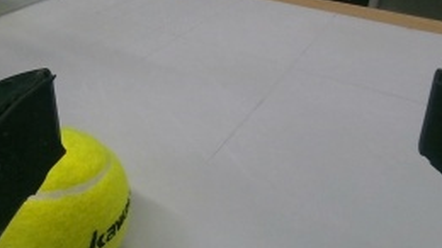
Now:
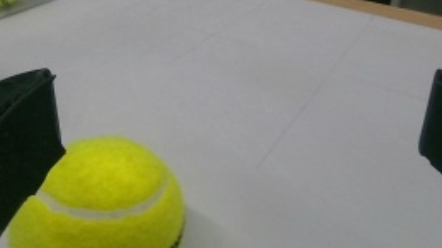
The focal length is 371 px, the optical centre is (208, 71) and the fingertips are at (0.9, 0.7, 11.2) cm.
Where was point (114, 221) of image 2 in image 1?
[52, 200]
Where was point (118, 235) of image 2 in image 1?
[56, 213]
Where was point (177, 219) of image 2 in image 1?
[119, 201]
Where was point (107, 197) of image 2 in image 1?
[48, 179]
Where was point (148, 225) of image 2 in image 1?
[87, 204]
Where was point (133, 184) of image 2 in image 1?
[73, 167]
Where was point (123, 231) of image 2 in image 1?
[61, 210]
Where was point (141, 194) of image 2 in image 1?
[81, 176]
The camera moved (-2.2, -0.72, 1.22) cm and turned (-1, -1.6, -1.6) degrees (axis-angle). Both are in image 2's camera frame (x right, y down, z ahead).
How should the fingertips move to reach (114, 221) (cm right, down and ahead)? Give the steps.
Match in image 1: (52, 200)
Lens distortion: small
Corrected for the turn = (52, 200) rotated by (1, 1.6, 1.6) degrees = (62, 187)
Disparity in x = 62 - 114 = -52 px
Pixels from centre = 62 - 208 = -146 px
Depth = (focal length × move right - pixels from centre × move ahead) / disparity = (371 × (-2.2) - (-146) × 1.22) / (-52) = (-816.2 - (-178.12)) / (-52) = -638.08 / (-52) = 12.3 cm
Right of the camera = (x - centre x) × depth / focal length = (114 - 208) × 12.3 / 371 = -3.1 cm
Down from the camera = (y - centre y) × depth / focal length = (221 - 71) × 12.3 / 371 = 5.0 cm
From the fingertips = (right, down, depth) - fingertips = (-3.1, 5.0, 12.3) - (0.9, 0.7, 11.2) = (-4.0, 4.3, 1.1) cm
Between the fingers? no
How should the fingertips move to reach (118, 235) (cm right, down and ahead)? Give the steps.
Match in image 1: (56, 213)
Lens distortion: small
Corrected for the turn = (56, 213) rotated by (1, 1.6, 1.6) degrees = (65, 200)
Disparity in x = 65 - 118 = -53 px
Pixels from centre = 65 - 208 = -143 px
Depth = (focal length × move right - pixels from centre × move ahead) / disparity = (371 × (-2.2) - (-143) × 1.22) / (-53) = (-816.2 - (-174.46)) / (-53) = -641.74 / (-53) = 12.1 cm
Right of the camera = (x - centre x) × depth / focal length = (118 - 208) × 12.1 / 371 = -2.9 cm
Down from the camera = (y - centre y) × depth / focal length = (235 - 71) × 12.1 / 371 = 5.3 cm
From the fingertips = (right, down, depth) - fingertips = (-2.9, 5.3, 12.1) - (0.9, 0.7, 11.2) = (-3.8, 4.6, 0.9) cm
Between the fingers? no
